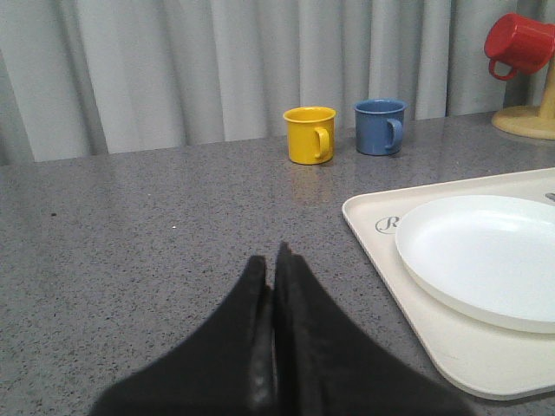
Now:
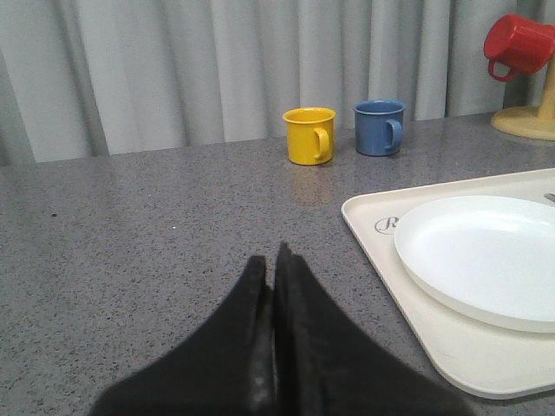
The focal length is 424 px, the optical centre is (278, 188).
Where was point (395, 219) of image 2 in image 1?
[396, 219]
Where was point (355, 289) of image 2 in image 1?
[355, 288]
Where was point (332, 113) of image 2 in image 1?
[332, 113]
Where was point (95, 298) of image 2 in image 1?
[95, 298]
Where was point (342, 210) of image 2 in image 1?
[343, 209]
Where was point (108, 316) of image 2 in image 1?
[108, 316]
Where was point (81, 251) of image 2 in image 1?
[81, 251]
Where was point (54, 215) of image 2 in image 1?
[53, 214]
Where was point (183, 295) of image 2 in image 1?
[183, 294]
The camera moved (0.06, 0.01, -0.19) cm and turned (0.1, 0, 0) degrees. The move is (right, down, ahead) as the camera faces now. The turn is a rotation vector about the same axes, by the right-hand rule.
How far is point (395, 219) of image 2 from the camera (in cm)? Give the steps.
Same point in image 1: (396, 219)
Lens distortion: small
Without the rotation = (396, 219) rotated by (-0.1, 0, 0) degrees = (396, 220)
Shift in x = 396 - 395 = 1 px, too small to triangulate
Depth ≈ 46.1 cm
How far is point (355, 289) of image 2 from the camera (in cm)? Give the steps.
Same point in image 1: (355, 288)
Lens distortion: small
Without the rotation = (355, 288) rotated by (-0.1, 0, 0) degrees = (355, 289)
Shift in x = 355 - 355 = 0 px, too small to triangulate
Depth ≈ 36.6 cm
